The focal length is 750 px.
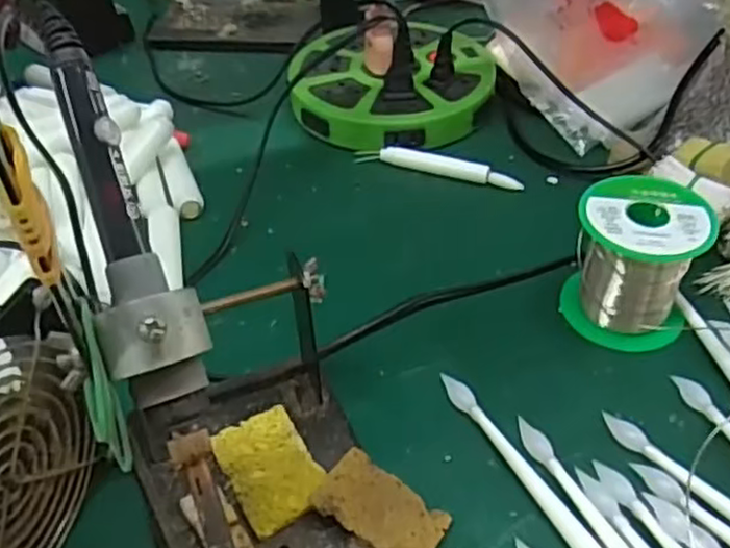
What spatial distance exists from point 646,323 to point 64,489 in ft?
1.009

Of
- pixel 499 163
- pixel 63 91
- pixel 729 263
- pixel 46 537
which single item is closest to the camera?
pixel 63 91

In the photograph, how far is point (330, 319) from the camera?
428 millimetres

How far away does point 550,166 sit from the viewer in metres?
0.528

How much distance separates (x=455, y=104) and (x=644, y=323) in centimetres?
21.3

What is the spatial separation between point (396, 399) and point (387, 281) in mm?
87

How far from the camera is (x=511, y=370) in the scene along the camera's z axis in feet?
1.297

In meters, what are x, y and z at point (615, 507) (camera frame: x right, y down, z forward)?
(0.112, 0.104, 0.334)

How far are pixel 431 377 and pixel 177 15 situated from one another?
0.458 m

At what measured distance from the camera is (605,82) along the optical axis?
1.842 ft

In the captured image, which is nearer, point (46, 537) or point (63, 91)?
point (63, 91)

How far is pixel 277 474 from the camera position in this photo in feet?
1.111

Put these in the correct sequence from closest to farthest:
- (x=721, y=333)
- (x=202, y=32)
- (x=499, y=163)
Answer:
1. (x=721, y=333)
2. (x=499, y=163)
3. (x=202, y=32)

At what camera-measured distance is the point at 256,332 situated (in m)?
0.428

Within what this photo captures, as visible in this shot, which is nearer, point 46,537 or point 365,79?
point 46,537

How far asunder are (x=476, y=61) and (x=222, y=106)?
0.663ft

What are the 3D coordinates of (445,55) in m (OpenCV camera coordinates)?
(0.058, -0.157, 0.537)

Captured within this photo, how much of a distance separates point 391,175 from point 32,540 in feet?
1.051

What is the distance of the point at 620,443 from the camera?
0.361m

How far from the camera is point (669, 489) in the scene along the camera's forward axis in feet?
1.106

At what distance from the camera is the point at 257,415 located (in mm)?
362

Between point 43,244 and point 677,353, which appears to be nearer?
point 43,244

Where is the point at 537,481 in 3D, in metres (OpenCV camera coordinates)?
(0.080, 0.096, 0.345)
